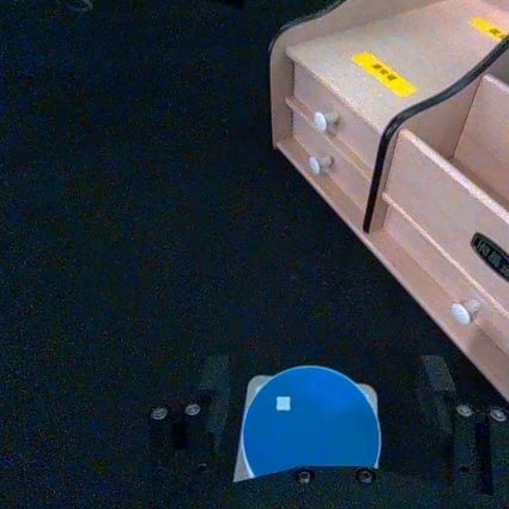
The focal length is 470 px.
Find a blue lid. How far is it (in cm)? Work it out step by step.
Location: (309, 418)
Opposite edges: (244, 424), (375, 413)
Apparent span = sqrt((375 - 244)^2 + (424 - 413)^2) = 131 px
Real span ≈ 5.1 cm
Distance from the camera = focal length * real span / apparent span = 470 * 5.1 / 131 = 18.3 cm
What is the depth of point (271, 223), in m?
0.318
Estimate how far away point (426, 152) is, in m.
0.235
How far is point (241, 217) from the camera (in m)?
0.321
